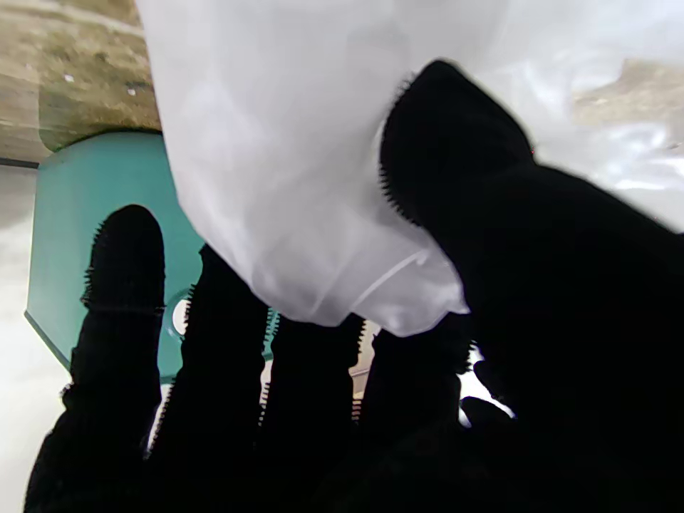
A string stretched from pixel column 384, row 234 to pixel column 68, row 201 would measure 25 centimetres.
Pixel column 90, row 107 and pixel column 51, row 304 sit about 16 centimetres from each other.
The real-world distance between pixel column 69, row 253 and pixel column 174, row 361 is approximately 10 centimetres.
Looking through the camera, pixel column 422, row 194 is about 7 centimetres away.
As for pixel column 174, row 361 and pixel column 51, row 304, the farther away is pixel column 51, row 304.
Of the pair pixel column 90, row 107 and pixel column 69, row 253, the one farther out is pixel column 69, row 253.
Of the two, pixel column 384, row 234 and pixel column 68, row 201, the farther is pixel column 68, row 201.
